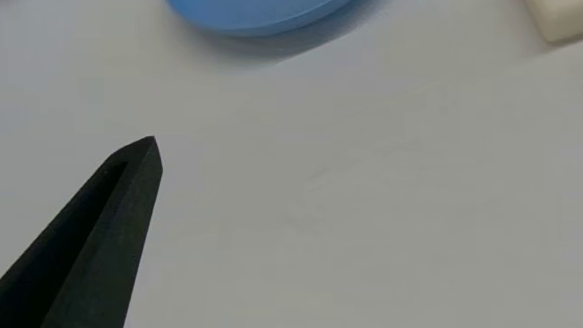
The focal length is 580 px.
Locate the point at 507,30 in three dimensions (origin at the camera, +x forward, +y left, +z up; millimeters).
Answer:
(357, -137, 85)

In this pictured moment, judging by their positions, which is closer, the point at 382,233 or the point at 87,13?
the point at 382,233

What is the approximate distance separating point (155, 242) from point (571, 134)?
0.256 metres

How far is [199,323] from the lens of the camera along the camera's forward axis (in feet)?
1.081

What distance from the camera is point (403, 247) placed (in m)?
0.307

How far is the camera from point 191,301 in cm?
33.9

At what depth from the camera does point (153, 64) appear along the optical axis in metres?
0.463

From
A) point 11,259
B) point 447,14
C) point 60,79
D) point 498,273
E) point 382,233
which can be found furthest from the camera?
point 60,79

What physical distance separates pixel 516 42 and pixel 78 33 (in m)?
0.369

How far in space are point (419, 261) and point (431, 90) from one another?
11.3 centimetres

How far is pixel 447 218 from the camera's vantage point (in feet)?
1.005

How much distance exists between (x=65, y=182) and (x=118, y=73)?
100 millimetres

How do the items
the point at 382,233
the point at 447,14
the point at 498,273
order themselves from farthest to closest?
the point at 447,14, the point at 382,233, the point at 498,273

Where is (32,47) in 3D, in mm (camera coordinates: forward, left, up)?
(537, 229, 104)

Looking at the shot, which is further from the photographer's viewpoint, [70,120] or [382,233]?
[70,120]

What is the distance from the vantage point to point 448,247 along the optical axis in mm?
298

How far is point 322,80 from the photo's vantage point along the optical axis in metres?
0.391

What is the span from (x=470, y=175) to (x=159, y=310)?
0.196 meters

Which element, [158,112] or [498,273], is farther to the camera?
[158,112]

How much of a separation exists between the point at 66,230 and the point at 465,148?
0.269 m

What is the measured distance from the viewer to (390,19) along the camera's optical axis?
0.398 metres

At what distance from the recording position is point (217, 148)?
1.291 feet

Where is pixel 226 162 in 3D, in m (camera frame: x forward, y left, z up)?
(0.384, 0.042, 0.001)
